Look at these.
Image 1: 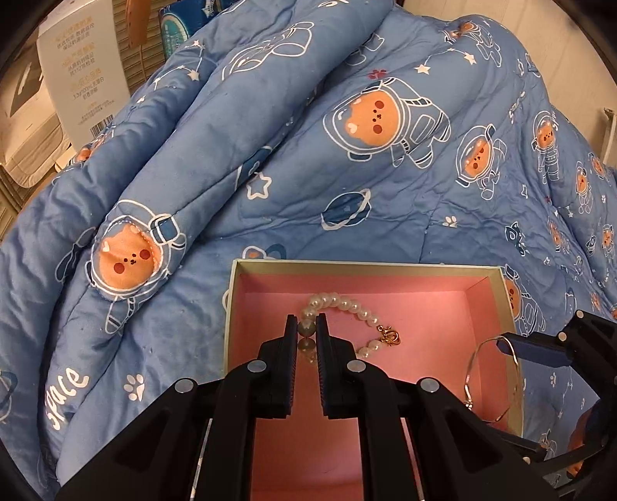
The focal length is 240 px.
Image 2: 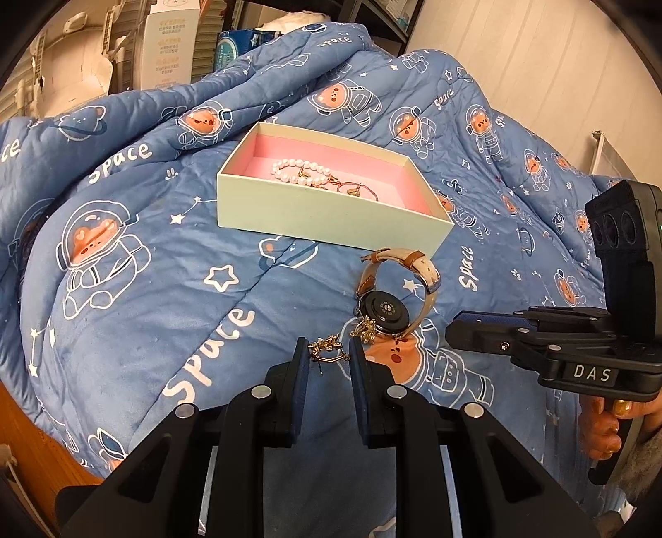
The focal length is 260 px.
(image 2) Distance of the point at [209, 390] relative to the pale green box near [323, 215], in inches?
distance from the pale green box near [323, 215] to the point at [209, 390] is roughly 5.7 inches
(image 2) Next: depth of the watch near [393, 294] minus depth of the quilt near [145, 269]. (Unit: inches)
The depth gap between the quilt near [145, 269] and the farther watch near [393, 294] is 2.4 inches.
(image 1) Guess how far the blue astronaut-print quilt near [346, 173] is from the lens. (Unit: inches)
The depth of the blue astronaut-print quilt near [346, 173] is 7.0 inches.
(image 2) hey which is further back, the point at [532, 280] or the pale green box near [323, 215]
In terms of distance to the camera, between the point at [532, 280] and the pale green box near [323, 215] the larger belongs to the point at [532, 280].
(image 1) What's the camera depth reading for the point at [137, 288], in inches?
The distance between the lens and the point at [137, 288] is 4.7 inches.
